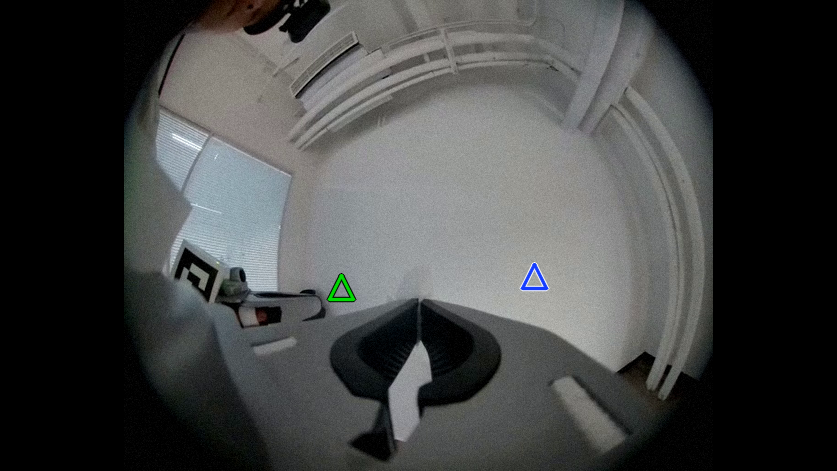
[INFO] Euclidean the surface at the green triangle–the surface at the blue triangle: 50.9 inches
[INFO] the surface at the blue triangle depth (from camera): 22.8 inches
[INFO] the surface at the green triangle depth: 38.2 inches
